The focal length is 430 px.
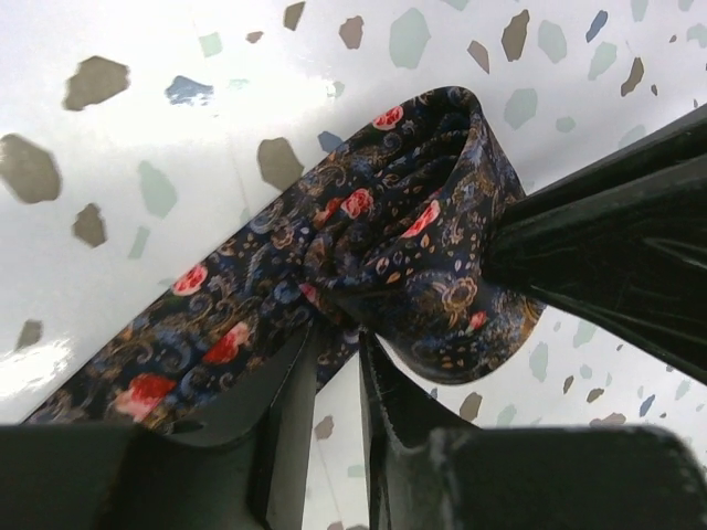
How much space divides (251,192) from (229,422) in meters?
0.088

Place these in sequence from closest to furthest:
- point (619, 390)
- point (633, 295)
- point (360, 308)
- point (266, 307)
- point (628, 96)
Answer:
point (633, 295), point (360, 308), point (266, 307), point (628, 96), point (619, 390)

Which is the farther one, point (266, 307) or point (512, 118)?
point (512, 118)

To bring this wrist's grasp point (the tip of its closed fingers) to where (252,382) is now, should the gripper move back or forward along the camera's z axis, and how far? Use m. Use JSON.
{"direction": "back", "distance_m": 0.053}

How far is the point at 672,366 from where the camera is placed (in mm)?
93

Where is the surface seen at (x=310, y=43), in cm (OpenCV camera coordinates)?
(-1.6, -7.4, 14.1)

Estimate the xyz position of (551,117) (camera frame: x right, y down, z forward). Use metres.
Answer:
(0.084, -0.066, 0.188)

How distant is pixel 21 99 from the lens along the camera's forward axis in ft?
0.375

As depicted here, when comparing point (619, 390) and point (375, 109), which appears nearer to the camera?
point (375, 109)

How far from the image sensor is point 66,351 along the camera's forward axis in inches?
5.13

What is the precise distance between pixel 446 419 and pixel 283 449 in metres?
0.043

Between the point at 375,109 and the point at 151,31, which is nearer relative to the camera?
the point at 151,31

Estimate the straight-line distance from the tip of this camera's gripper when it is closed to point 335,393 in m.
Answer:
0.034

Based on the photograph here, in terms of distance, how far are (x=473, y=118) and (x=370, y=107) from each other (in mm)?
47

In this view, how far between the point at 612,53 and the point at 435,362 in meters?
0.174

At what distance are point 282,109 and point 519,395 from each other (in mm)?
173

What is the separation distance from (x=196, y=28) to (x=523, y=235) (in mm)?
112

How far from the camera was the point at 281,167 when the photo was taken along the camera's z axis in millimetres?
146

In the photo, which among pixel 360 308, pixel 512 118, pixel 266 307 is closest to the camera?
pixel 360 308

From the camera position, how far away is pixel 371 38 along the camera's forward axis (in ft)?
0.489

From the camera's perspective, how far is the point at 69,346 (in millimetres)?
130

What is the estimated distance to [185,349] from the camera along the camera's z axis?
139mm

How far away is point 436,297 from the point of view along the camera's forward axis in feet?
0.354

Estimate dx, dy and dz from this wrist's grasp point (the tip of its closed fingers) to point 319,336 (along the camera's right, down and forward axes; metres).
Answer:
(-0.006, 0.000, 0.007)

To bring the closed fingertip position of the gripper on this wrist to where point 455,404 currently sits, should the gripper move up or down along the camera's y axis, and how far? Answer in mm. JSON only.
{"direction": "down", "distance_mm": 39}

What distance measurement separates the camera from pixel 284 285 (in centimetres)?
14.6

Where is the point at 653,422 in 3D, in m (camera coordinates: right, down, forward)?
(0.185, 0.097, 0.269)
